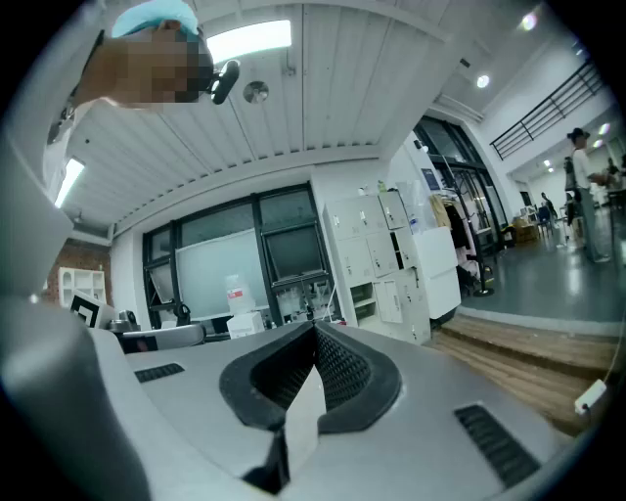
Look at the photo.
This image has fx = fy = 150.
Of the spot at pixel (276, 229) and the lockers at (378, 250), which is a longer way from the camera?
spot at pixel (276, 229)
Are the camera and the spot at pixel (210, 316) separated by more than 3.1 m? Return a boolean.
false
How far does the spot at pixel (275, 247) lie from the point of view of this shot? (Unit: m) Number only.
2.24
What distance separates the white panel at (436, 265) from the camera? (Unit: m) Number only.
1.36
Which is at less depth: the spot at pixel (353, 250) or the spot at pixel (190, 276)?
spot at pixel (353, 250)
